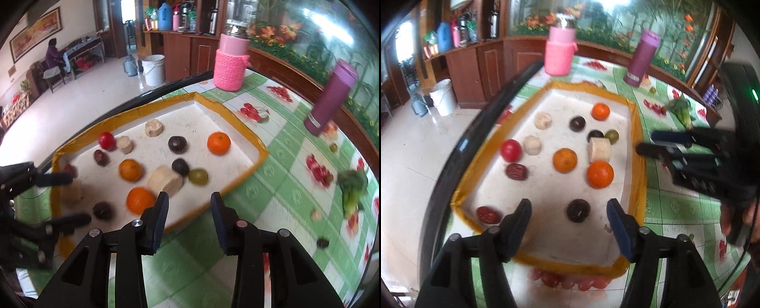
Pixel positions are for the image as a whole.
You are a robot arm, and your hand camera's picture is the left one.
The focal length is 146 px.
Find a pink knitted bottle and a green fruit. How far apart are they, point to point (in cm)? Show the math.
Pink knitted bottle: at (231, 69), depth ≈ 27.5 cm
Green fruit: at (198, 176), depth ≈ 18.3 cm
Difference across the image ≈ 24.0 cm
Depth difference = 27.5 − 18.3 = 9.2 cm
Total distance = √(difference across the image² + depth difference²) = √(24.0² + 9.2²) = 25.7 cm
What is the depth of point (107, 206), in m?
0.155
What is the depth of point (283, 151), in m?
0.233
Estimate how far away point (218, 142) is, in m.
0.204
